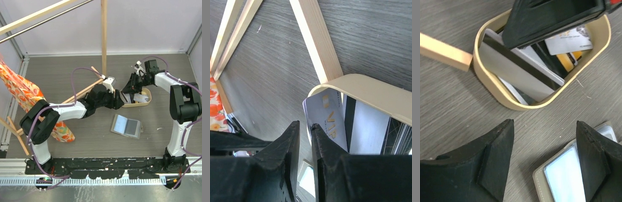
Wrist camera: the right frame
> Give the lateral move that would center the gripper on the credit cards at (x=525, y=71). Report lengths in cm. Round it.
Approximately 2 cm to the left.
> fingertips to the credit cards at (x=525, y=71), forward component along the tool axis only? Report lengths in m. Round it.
0.06 m more.
